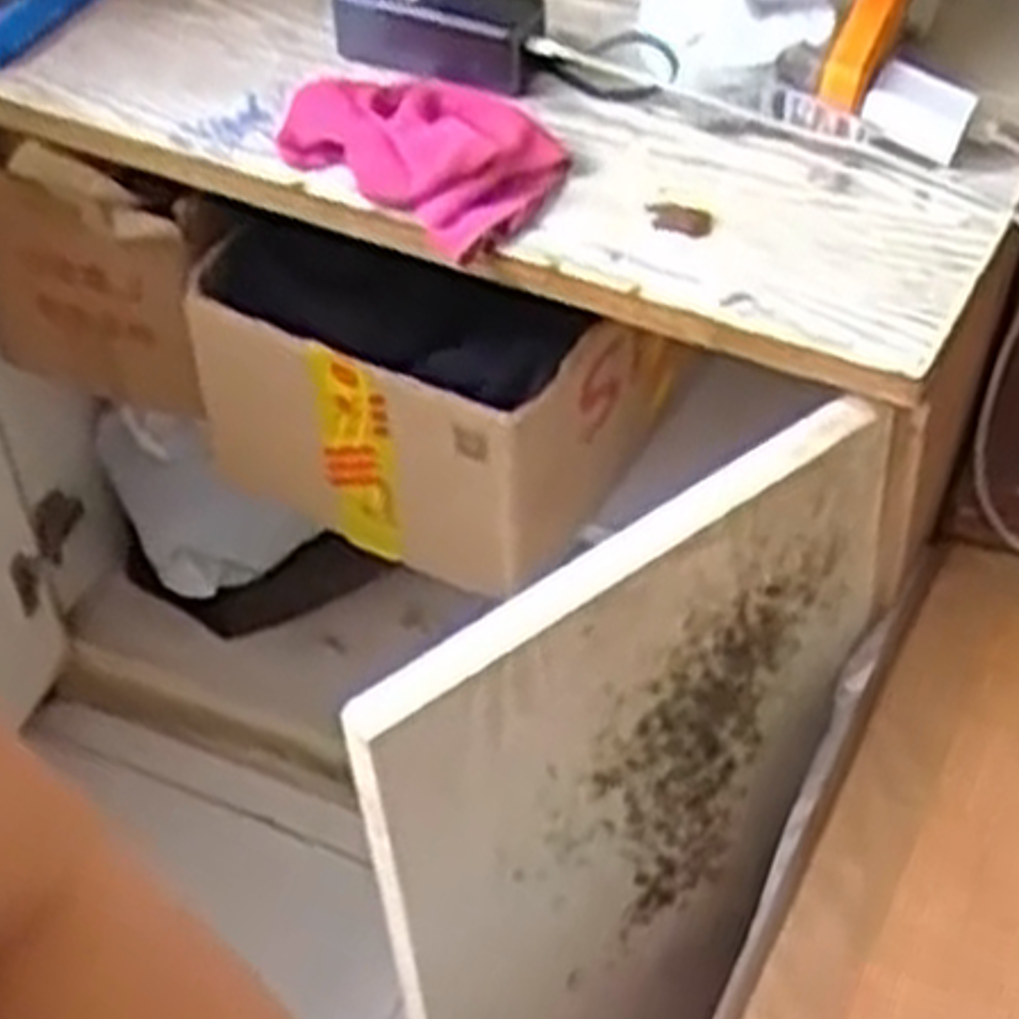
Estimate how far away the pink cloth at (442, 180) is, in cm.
106.3
